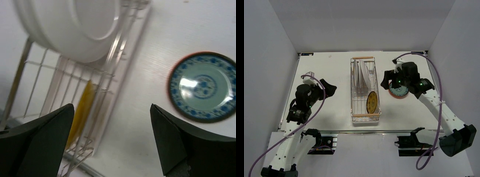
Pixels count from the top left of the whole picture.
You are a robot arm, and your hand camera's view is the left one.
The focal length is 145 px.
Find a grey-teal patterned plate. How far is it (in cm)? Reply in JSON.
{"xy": [202, 86], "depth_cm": 31.2}
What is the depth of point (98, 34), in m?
0.259
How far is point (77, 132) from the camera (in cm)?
24.4
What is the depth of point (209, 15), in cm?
32.3
